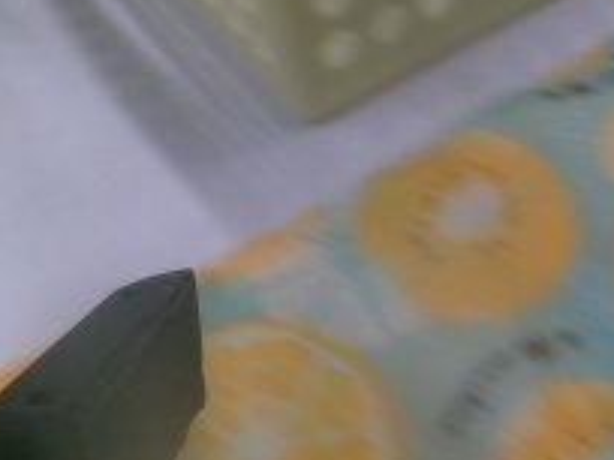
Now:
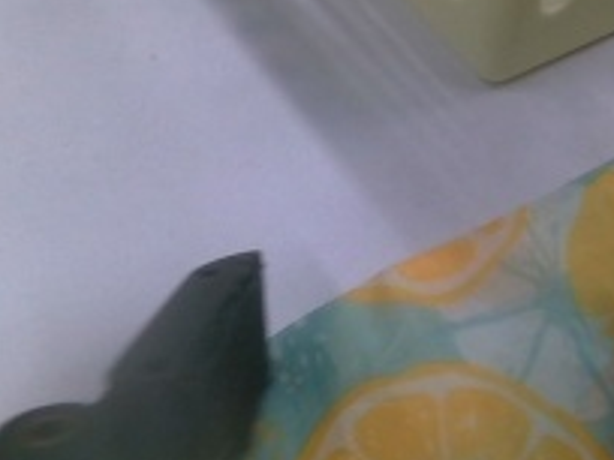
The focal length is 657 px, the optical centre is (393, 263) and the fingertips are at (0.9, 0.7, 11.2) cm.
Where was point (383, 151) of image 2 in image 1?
[228, 183]
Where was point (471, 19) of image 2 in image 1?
[283, 77]
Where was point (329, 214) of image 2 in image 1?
[184, 232]
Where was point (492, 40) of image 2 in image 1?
[300, 91]
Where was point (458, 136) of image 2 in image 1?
[285, 164]
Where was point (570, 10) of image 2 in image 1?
[360, 61]
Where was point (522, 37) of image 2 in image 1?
[322, 87]
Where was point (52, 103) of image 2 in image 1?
out of view
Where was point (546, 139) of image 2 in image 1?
[353, 160]
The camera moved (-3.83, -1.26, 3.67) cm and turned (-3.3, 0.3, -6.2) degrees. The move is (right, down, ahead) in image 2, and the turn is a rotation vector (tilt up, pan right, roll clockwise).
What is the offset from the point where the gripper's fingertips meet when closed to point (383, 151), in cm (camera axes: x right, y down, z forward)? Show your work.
Match in image 1: (228, 183)
Lens distortion: small
Without the rotation = (228, 183) rotated by (3.3, -0.3, 6.2) degrees = (235, 126)
Disparity in x = 235 - 383 = -148 px
Pixels from centre = 235 - 393 = -158 px
Depth = (focal length * move right - pixels from centre * move ahead) / disparity = (657 * (-3.83) - (-158) * 3.67) / (-148) = (-2516.31 - (-579.86)) / (-148) = -1936.45 / (-148) = 13.1 cm
Right of the camera = (x - centre x) * depth / focal length = (383 - 393) * 13.1 / 657 = -0.2 cm
Down from the camera = (y - centre y) * depth / focal length = (151 - 263) * 13.1 / 657 = -2.2 cm
From the fingertips = (right, down, depth) - fingertips = (-0.2, -2.2, 13.1) - (0.9, 0.7, 11.2) = (-1.1, -2.9, 1.9) cm
Between the fingers? no
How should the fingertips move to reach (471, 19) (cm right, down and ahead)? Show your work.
Match in image 1: (283, 77)
Lens distortion: small
Without the rotation = (283, 77) rotated by (3.3, -0.3, 6.2) degrees = (301, 24)
Disparity in x = 301 - 471 = -170 px
Pixels from centre = 301 - 393 = -92 px
Depth = (focal length * move right - pixels from centre * move ahead) / disparity = (657 * (-3.83) - (-92) * 3.67) / (-170) = (-2516.31 - (-337.64)) / (-170) = -2178.67 / (-170) = 12.8 cm
Right of the camera = (x - centre x) * depth / focal length = (471 - 393) * 12.8 / 657 = 1.5 cm
Down from the camera = (y - centre y) * depth / focal length = (19 - 263) * 12.8 / 657 = -4.8 cm
From the fingertips = (right, down, depth) - fingertips = (1.5, -4.8, 12.8) - (0.9, 0.7, 11.2) = (0.6, -5.5, 1.6) cm
Between the fingers? no
